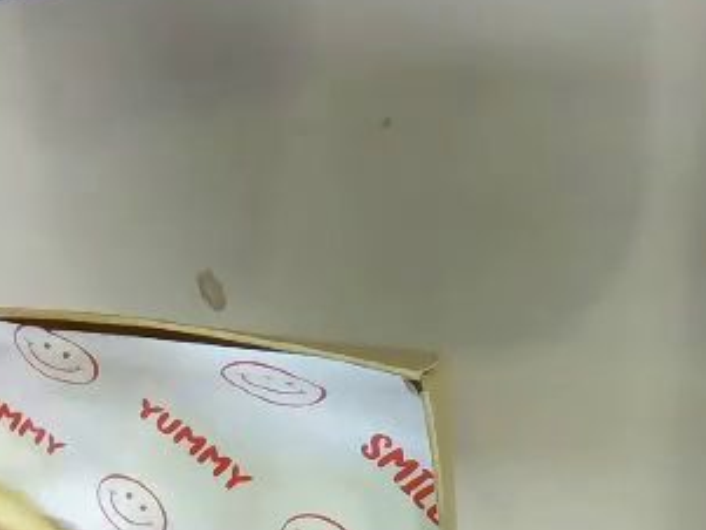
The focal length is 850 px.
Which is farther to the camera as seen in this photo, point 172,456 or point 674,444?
point 674,444

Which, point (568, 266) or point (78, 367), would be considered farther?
point (568, 266)

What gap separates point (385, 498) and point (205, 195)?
0.199 metres

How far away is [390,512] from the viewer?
5.87 inches

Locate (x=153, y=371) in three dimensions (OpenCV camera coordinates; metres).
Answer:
(-0.037, 0.019, 0.154)

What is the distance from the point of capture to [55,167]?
336 millimetres

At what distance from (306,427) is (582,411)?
0.195 meters

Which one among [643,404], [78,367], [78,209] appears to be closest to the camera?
[78,367]

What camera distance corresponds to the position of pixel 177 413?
0.511ft

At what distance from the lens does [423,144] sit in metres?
0.299

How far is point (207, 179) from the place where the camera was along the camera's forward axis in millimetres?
322

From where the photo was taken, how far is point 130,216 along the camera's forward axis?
33.5cm

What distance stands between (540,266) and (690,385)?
0.246 feet

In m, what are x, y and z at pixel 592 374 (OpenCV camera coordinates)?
(0.090, 0.040, 0.311)

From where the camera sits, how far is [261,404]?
5.92 inches

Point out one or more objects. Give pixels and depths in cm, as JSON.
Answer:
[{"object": "printed paper box", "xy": [146, 484], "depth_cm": 16.2}]

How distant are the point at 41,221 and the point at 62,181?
21 mm

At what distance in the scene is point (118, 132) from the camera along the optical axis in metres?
0.324
